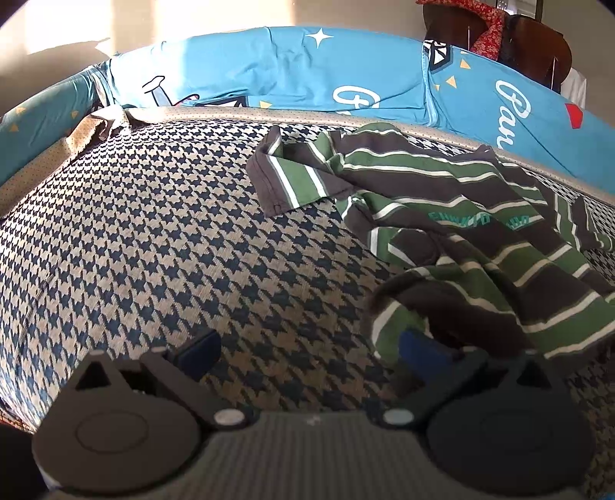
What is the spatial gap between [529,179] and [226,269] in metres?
0.450

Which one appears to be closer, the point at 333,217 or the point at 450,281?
the point at 450,281

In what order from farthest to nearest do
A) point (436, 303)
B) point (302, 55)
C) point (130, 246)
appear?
point (302, 55)
point (130, 246)
point (436, 303)

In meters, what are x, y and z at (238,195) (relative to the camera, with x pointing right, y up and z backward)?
(-0.082, 0.075, -0.298)

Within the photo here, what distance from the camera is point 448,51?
35.7cm

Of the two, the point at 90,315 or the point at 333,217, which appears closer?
the point at 90,315

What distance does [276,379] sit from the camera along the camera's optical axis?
168mm

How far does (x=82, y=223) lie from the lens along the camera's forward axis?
25.7cm

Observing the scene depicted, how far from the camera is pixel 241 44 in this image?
39.4 centimetres

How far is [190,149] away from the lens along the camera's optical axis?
1.167 ft

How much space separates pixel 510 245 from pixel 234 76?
1.644 feet

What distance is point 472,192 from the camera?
0.310 m

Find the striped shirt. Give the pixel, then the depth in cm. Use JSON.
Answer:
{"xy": [461, 215], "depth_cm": 27.4}

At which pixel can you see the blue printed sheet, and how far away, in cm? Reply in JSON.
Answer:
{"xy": [292, 73], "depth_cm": 41.3}

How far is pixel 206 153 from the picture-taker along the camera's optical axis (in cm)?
35.4

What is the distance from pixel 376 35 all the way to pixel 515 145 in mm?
325

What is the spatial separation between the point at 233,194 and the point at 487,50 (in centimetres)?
126.8

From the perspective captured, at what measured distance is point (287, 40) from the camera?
385 millimetres

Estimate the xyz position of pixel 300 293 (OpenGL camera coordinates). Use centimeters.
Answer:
(-1.0, -2.2, -21.6)
